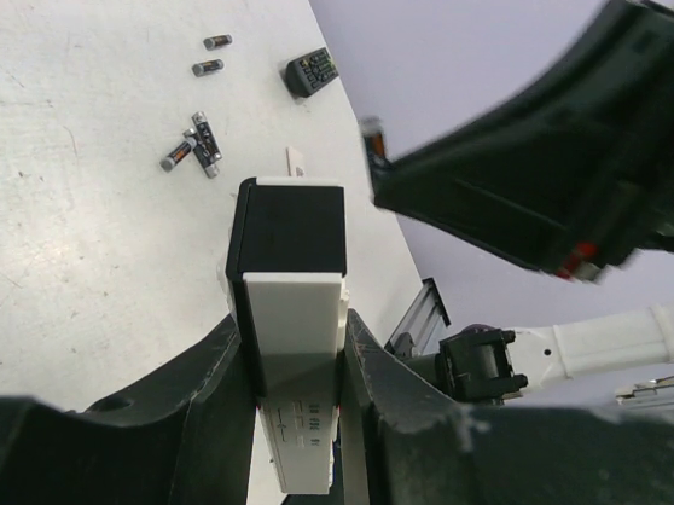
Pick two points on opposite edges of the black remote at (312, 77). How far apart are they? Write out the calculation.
Physical size ≈ 4.4 cm
Opposite edges: (302, 57), (318, 90)
Apparent size = √((318 − 302)² + (90 − 57)²) = 37 px
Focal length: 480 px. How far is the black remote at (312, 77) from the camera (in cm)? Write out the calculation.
Depth = focal length × physical size ÷ apparent size = 480 × 4.4 ÷ 37 = 57.1 cm
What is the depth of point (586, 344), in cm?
46.1
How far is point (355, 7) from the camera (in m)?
0.771
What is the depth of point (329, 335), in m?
0.102
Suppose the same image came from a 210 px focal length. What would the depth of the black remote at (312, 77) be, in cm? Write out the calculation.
Depth = focal length × physical size ÷ apparent size = 210 × 4.4 ÷ 37 = 25.0 cm
